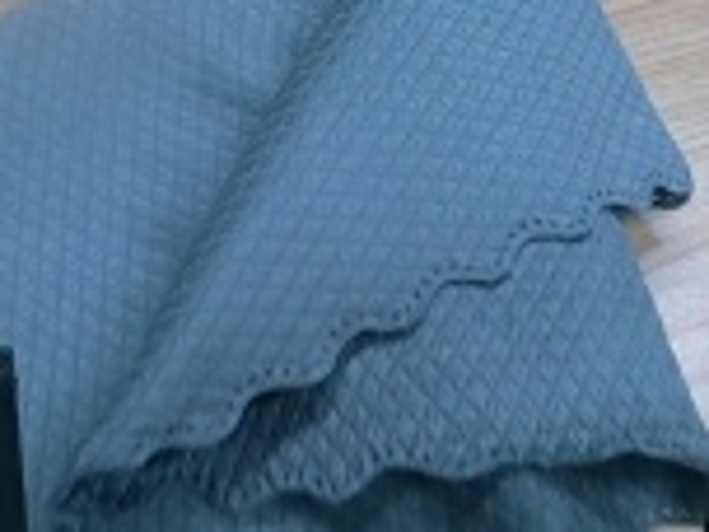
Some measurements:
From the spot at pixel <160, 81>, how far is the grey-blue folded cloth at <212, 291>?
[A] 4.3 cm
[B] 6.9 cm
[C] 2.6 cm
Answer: A
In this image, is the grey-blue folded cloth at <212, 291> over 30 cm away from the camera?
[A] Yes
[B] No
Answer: B
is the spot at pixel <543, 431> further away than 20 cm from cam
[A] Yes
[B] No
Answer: B
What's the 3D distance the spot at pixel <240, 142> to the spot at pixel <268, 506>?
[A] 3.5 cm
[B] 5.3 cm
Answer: B
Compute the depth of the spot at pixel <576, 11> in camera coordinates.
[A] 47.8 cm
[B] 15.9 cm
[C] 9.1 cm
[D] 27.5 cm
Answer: B
